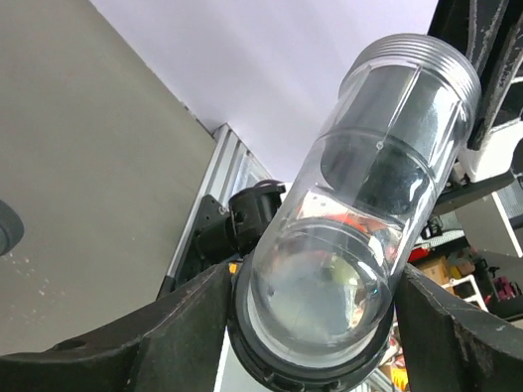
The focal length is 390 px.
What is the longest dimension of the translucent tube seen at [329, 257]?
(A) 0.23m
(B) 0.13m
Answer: B
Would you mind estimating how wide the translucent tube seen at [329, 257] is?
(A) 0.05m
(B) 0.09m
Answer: A
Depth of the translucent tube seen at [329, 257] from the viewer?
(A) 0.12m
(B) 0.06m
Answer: A
